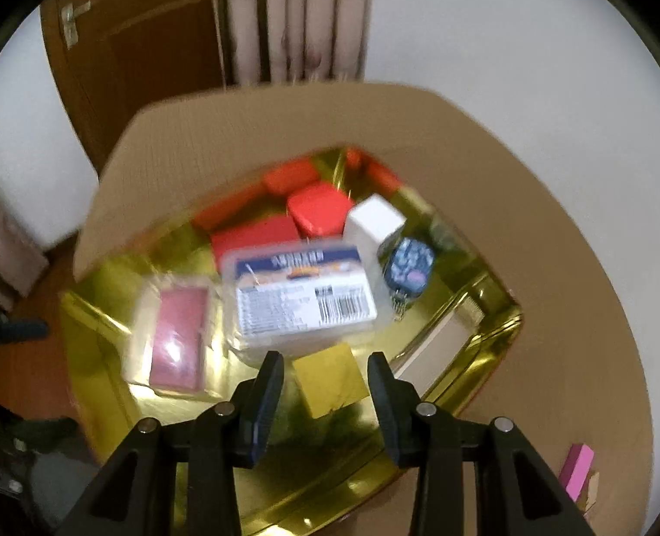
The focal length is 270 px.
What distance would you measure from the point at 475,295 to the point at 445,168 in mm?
191

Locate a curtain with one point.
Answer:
(295,31)

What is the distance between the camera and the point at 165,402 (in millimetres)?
138

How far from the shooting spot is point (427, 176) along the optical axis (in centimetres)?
29.0

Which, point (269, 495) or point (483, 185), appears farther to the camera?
point (483, 185)

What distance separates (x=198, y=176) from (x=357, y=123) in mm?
230

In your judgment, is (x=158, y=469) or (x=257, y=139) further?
(x=257, y=139)

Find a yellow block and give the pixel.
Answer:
[329, 384]

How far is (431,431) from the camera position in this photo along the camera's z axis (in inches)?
2.48

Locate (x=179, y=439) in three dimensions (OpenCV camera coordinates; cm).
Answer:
(-4.7, 5.3, 6.1)

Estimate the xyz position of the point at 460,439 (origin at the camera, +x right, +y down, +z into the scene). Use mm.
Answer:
(41, 52, 63)

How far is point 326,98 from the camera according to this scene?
0.395 metres

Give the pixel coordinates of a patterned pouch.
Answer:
[410, 265]

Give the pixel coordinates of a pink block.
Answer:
[579, 466]

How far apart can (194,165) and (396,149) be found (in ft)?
0.813

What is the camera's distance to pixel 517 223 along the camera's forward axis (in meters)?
0.267

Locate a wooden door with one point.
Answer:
(134, 52)

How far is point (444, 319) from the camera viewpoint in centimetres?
19.1

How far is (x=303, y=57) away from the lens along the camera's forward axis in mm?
637

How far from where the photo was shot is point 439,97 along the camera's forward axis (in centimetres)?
47.3

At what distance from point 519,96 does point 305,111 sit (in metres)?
0.361

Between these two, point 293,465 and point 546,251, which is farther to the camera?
point 546,251

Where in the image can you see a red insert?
(178,338)
